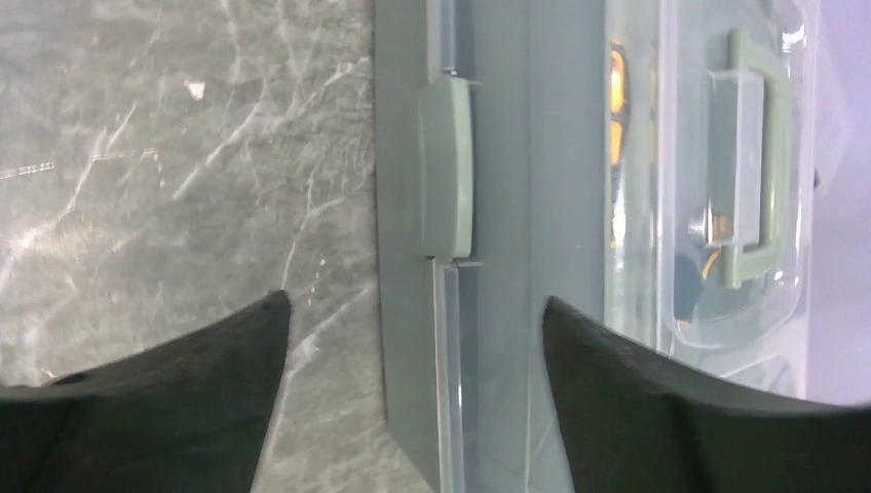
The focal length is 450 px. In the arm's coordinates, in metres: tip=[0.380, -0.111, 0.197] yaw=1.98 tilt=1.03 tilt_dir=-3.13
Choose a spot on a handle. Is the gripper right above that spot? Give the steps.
Handle: pixel (748, 259)
Spot straight below the gripper: (279, 278)
Error right in the picture ≈ 0.172 m
Error up in the picture ≈ 0.016 m
Picture right, in the arm's axes = (cos(yaw), sin(yaw)) = (cos(1.98), sin(1.98)) = (-0.398, 0.917)
Picture up, in the arm's axes = (-sin(yaw), cos(yaw)) = (-0.917, -0.398)
Move = error right · picture right + error up · picture up = 0.172 · (-0.398, 0.917) + 0.016 · (-0.917, -0.398) = (-0.083, 0.151) m
Target = tip + move = (0.380, -0.111) + (-0.083, 0.151) = (0.297, 0.040) m
Length of the move = √((-0.083)² + 0.151²) = 0.172 m
Lined up (within 0.02 m)? 0.172 ≥ 0.02, so no
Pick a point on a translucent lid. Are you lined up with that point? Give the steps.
Translucent lid: pixel (715, 182)
Spot straight below the gripper: (279, 278)
Error right in the picture ≈ 0.137 m
Error up in the picture ≈ 0.050 m
Picture right, in the arm's axes = (cos(yaw), sin(yaw)) = (cos(1.98), sin(1.98)) = (-0.398, 0.917)
Picture up, in the arm's axes = (-sin(yaw), cos(yaw)) = (-0.917, -0.398)
Move = error right · picture right + error up · picture up = 0.137 · (-0.398, 0.917) + 0.050 · (-0.917, -0.398) = (-0.100, 0.106) m
Target = tip + move = (0.380, -0.111) + (-0.100, 0.106) = (0.280, -0.005) m
Length of the move = √((-0.100)² + 0.106²) = 0.146 m
Lined up (within 0.02 m)? 0.146 ≥ 0.02, so no
